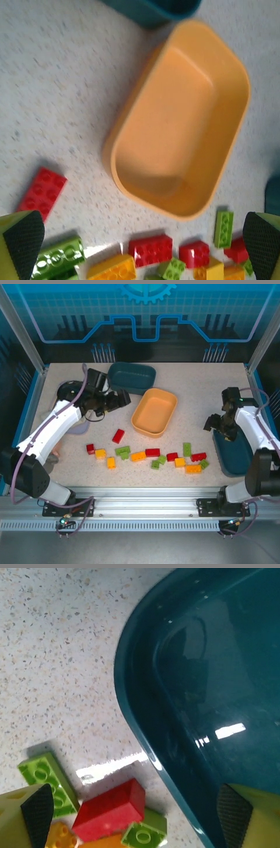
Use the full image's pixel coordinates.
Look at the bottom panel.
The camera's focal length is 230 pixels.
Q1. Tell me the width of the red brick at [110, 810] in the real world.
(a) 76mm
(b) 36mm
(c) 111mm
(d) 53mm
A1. (b) 36mm

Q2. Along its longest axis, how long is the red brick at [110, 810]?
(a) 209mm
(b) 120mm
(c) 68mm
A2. (c) 68mm

